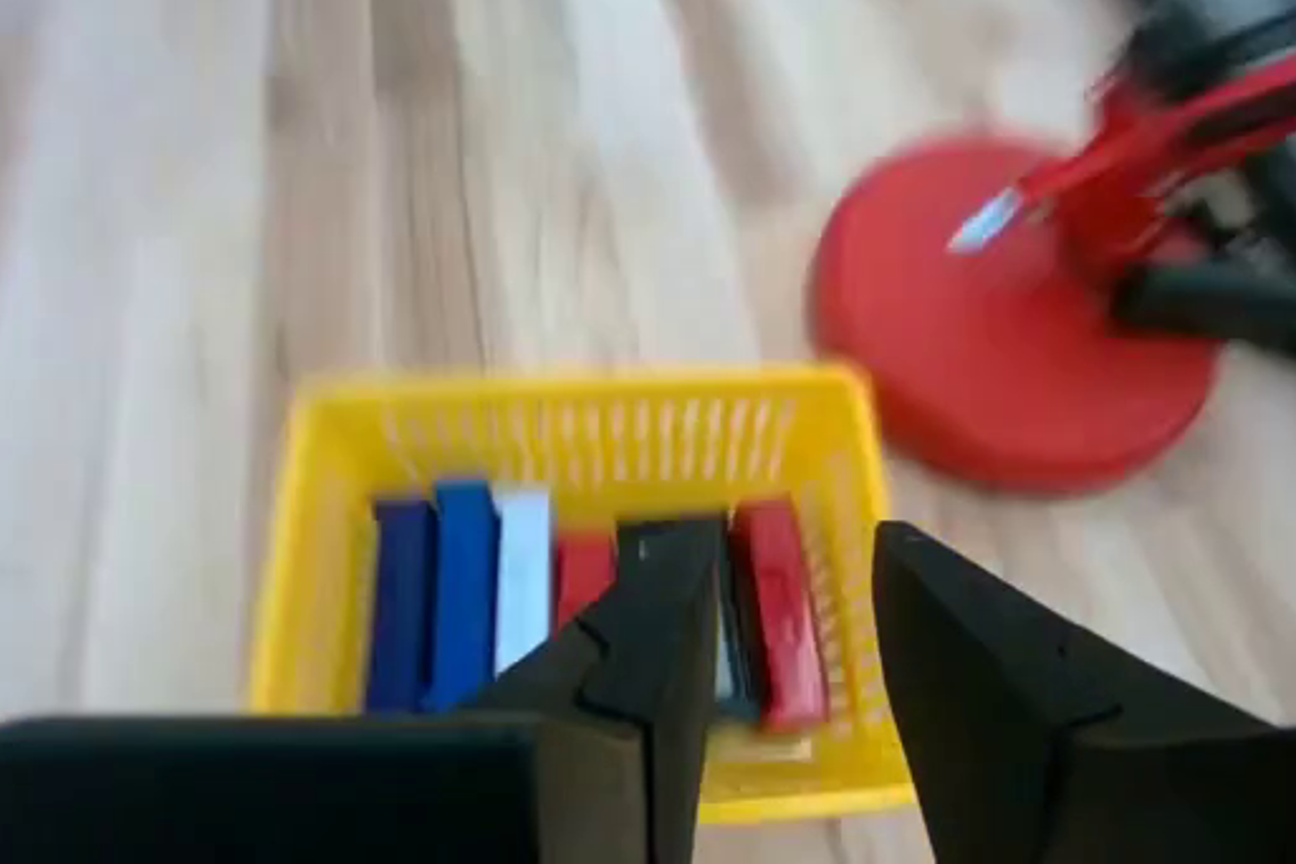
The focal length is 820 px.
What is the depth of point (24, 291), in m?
0.283
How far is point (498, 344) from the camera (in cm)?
28.9
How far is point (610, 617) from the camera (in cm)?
7.6
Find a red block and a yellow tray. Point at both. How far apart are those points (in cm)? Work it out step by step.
Red block: at (766, 546), depth: about 22.6 cm
Yellow tray: at (650, 445), depth: about 24.5 cm
Gap across the image: about 4.3 cm
Depth gap = 24.5 - 22.6 = 1.9 cm
Distance = sqrt(gap across the image^2 + depth gap^2) = sqrt(4.3^2 + 1.9^2) = 4.7 cm
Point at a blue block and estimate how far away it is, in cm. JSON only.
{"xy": [463, 589], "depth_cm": 21.4}
